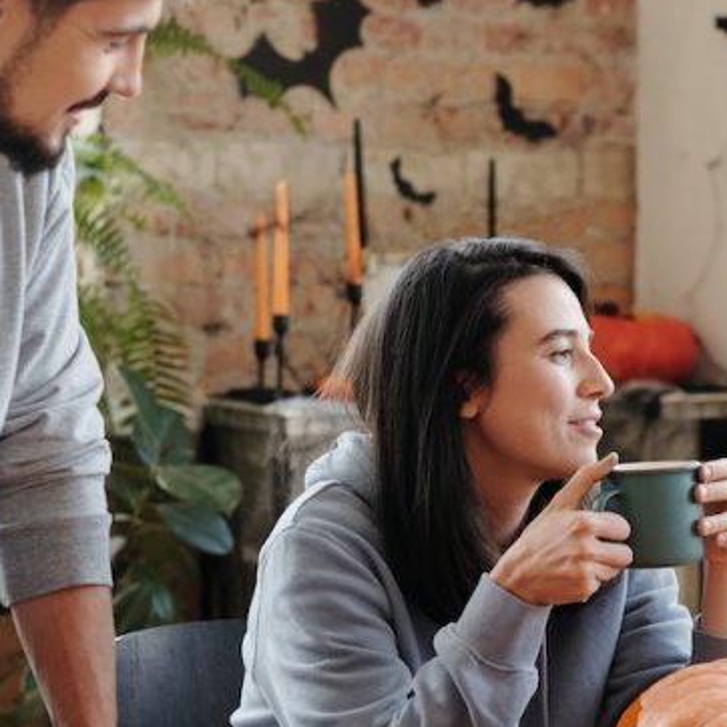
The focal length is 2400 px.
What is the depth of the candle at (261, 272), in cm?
388.9
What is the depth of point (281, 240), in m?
3.789
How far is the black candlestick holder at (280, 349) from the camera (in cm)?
384.1
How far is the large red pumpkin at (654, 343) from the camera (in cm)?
410.9
